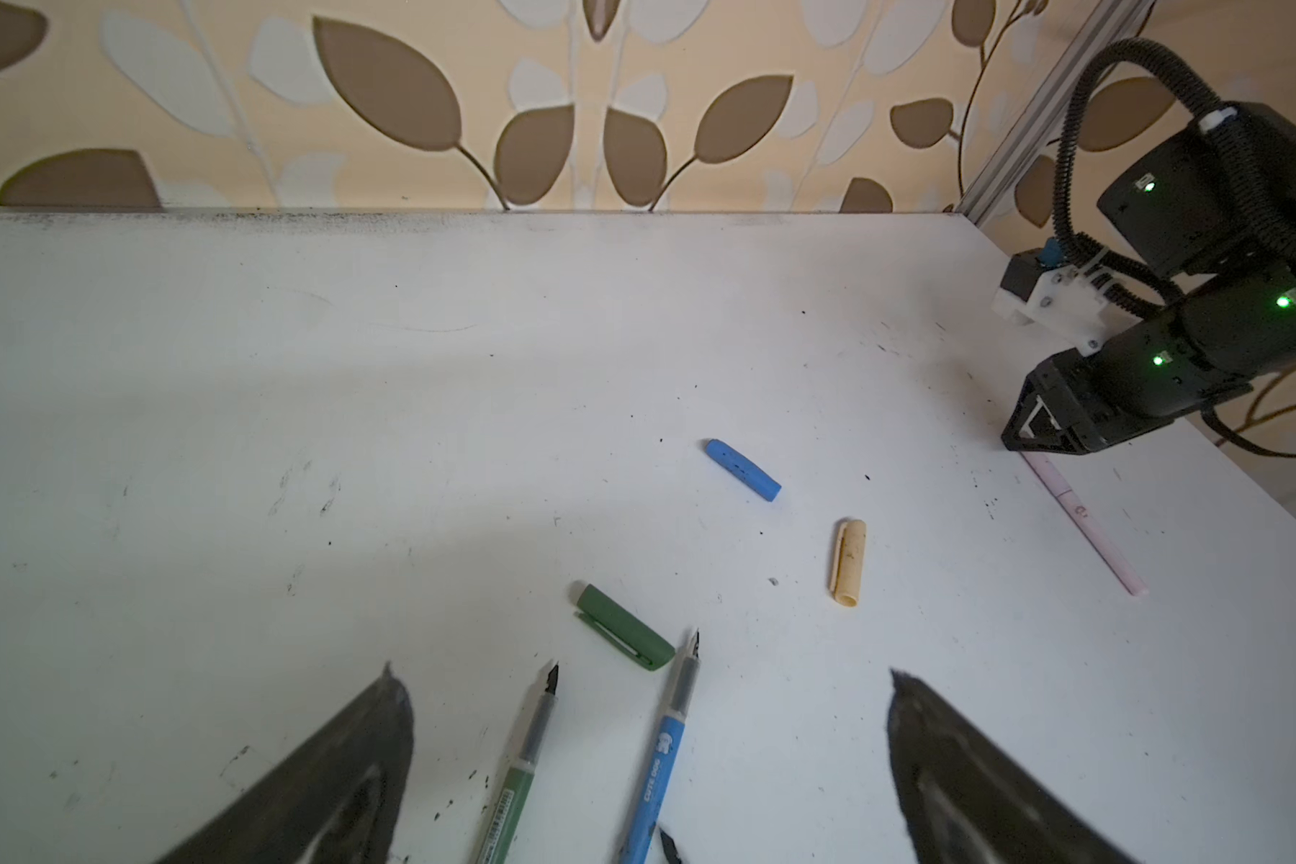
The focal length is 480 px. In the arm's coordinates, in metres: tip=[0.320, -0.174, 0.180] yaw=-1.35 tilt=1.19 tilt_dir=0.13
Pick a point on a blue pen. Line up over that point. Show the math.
Blue pen: at (664, 747)
Where the gripper would land: (565, 808)
Error right in the image: about 0.043 m
Error up in the image: about 0.021 m
Image right, in the arm's axes = (cos(yaw), sin(yaw)) = (cos(-1.35), sin(-1.35)) = (0.219, -0.976)
Image up, in the arm's axes = (-sin(yaw), cos(yaw)) = (0.976, 0.219)
Move = error right * image right + error up * image up = 0.043 * (0.219, -0.976) + 0.021 * (0.976, 0.219) = (0.030, -0.037) m
Goal = tip + move = (0.320, -0.174) + (0.030, -0.037) = (0.350, -0.211) m
Distance to move = sqrt(0.030^2 + (-0.037)^2) = 0.048 m
Lined up already (within 0.02 m)? 0.048 >= 0.02, so no
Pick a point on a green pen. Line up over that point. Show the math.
Green pen: at (525, 754)
Where the gripper would land: (565, 808)
Error right in the image: about -0.021 m
Error up in the image: about 0.017 m
Image right, in the arm's axes = (cos(yaw), sin(yaw)) = (cos(-1.35), sin(-1.35)) = (0.219, -0.976)
Image up, in the arm's axes = (-sin(yaw), cos(yaw)) = (0.976, 0.219)
Move = error right * image right + error up * image up = -0.021 * (0.219, -0.976) + 0.017 * (0.976, 0.219) = (0.012, 0.024) m
Goal = tip + move = (0.320, -0.174) + (0.012, 0.024) = (0.332, -0.150) m
Distance to move = sqrt(0.012^2 + 0.024^2) = 0.027 m
Lined up already (within 0.02 m)? 0.027 >= 0.02, so no
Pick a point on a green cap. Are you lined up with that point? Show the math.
Green cap: at (624, 627)
Where the gripper would land: (565, 808)
Error right in the image: about 0.022 m
Error up in the image: about 0.072 m
Image right, in the arm's axes = (cos(yaw), sin(yaw)) = (cos(-1.35), sin(-1.35)) = (0.219, -0.976)
Image up, in the arm's axes = (-sin(yaw), cos(yaw)) = (0.976, 0.219)
Move = error right * image right + error up * image up = 0.022 * (0.219, -0.976) + 0.072 * (0.976, 0.219) = (0.075, -0.006) m
Goal = tip + move = (0.320, -0.174) + (0.075, -0.006) = (0.395, -0.180) m
Distance to move = sqrt(0.075^2 + (-0.006)^2) = 0.075 m
Lined up (within 0.02 m)? 0.075 >= 0.02, so no
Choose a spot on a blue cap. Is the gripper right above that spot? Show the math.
Blue cap: at (743, 469)
Where the gripper would land: (565, 808)
Error right in the image: about 0.102 m
Error up in the image: about 0.176 m
Image right, in the arm's axes = (cos(yaw), sin(yaw)) = (cos(-1.35), sin(-1.35)) = (0.219, -0.976)
Image up, in the arm's axes = (-sin(yaw), cos(yaw)) = (0.976, 0.219)
Move = error right * image right + error up * image up = 0.102 * (0.219, -0.976) + 0.176 * (0.976, 0.219) = (0.194, -0.061) m
Goal = tip + move = (0.320, -0.174) + (0.194, -0.061) = (0.514, -0.235) m
Distance to move = sqrt(0.194^2 + (-0.061)^2) = 0.203 m
Lined up (within 0.02 m)? 0.203 >= 0.02, so no
